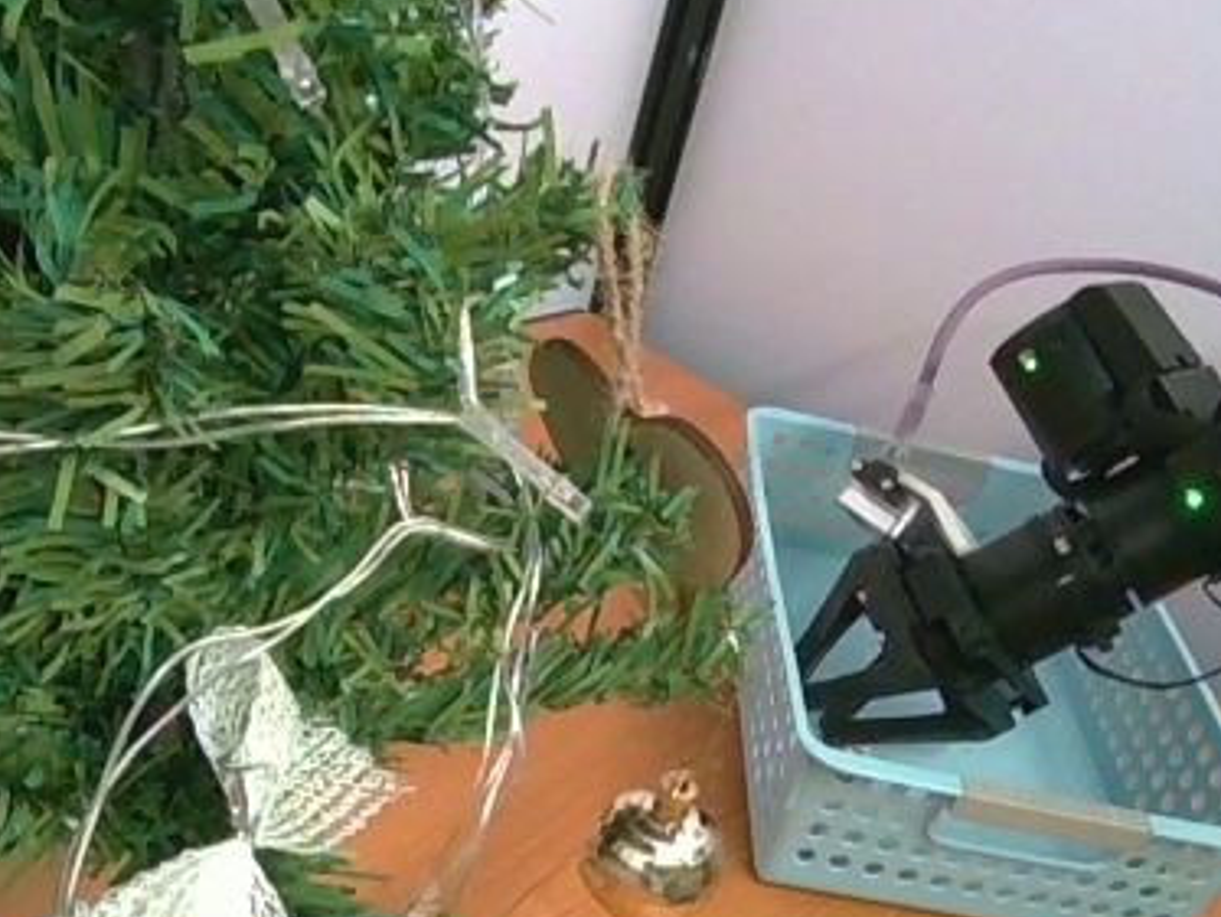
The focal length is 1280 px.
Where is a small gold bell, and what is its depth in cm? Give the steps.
Pixel: (651, 863)
Edge pixels: (590, 884), (714, 826)
Size in pixels = sqrt((714 - 590)**2 + (884 - 826)**2) = 137 px
Physical size ~ 3.7 cm
Depth = focal length * physical size / size in pixels = 1280 * 3.7 / 137 = 34.6 cm
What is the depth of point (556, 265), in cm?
24.3
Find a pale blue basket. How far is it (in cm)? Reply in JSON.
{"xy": [1114, 810], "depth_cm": 49.6}
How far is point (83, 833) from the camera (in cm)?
22.0
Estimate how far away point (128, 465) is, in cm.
20.9
